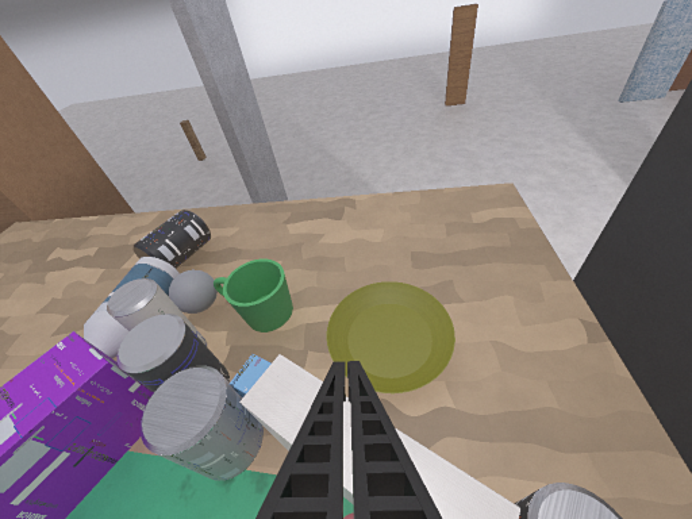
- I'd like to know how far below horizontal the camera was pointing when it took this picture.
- About 44°
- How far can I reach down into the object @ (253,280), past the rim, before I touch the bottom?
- About 67 mm
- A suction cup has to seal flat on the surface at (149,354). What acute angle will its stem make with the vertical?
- About 1°
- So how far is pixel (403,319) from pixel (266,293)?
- About 214 mm
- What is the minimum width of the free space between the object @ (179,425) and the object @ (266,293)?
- About 95 mm
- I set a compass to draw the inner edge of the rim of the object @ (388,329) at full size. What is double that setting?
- About 159 mm
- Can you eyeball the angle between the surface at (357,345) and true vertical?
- About 90°
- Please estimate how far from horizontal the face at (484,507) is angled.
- About 0°
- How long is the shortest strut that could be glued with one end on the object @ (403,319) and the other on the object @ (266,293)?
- About 65 mm
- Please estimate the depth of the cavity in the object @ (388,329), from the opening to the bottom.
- About 19 mm
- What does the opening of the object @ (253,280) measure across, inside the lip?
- About 75 mm
